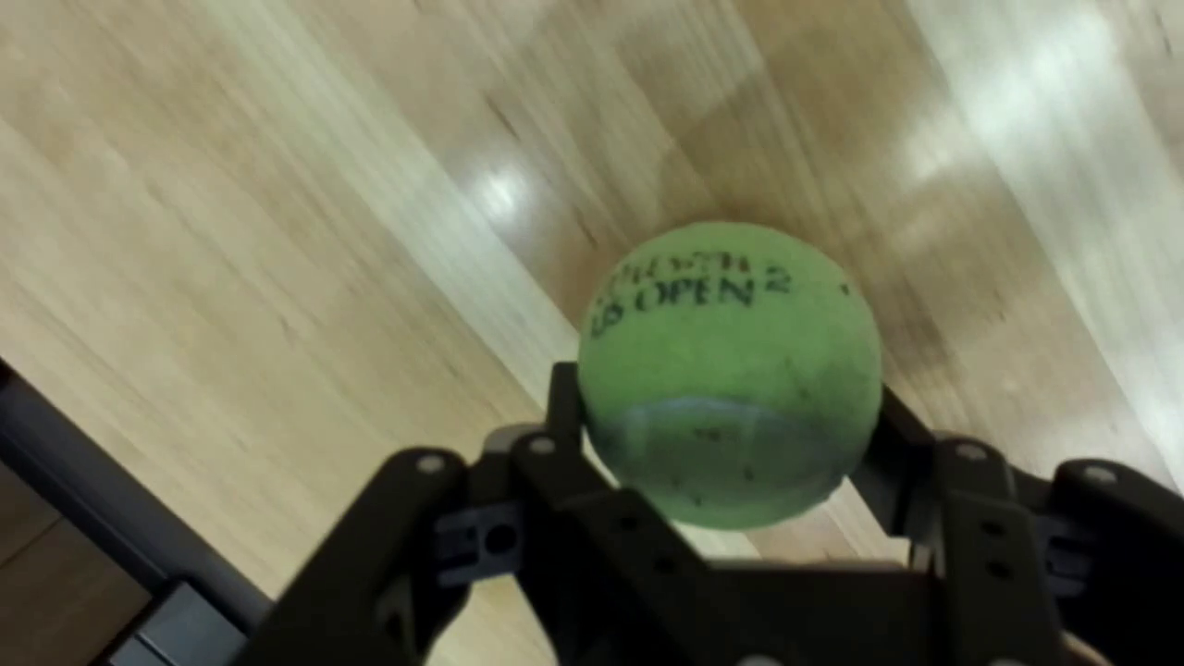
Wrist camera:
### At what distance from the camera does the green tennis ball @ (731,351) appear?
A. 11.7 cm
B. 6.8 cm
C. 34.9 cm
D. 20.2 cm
A. 11.7 cm

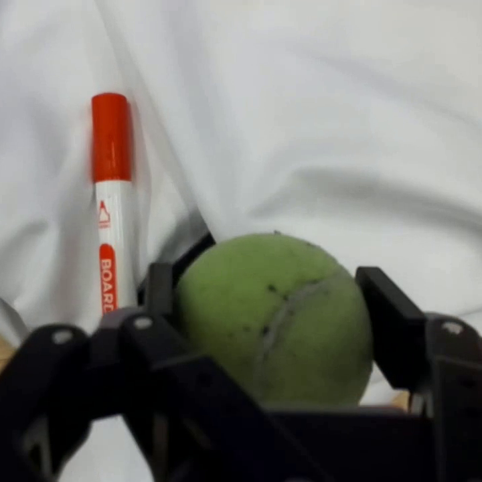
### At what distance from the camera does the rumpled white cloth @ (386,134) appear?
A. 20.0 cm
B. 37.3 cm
A. 20.0 cm

